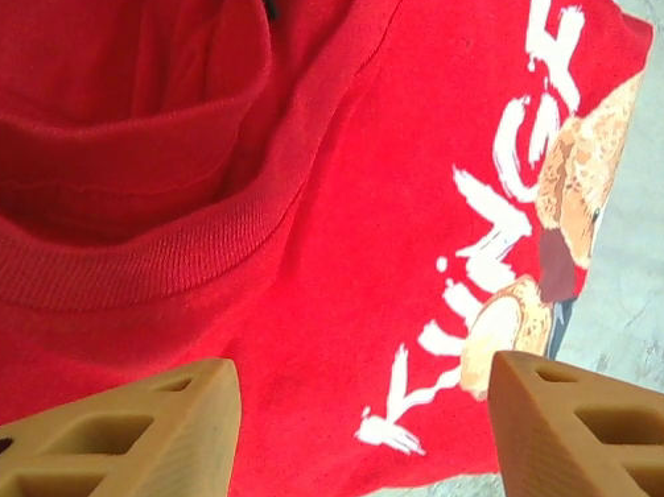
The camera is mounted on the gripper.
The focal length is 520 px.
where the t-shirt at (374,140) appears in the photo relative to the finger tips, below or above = Above.
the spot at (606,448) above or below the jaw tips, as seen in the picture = Below.
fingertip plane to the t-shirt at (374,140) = 83 mm.
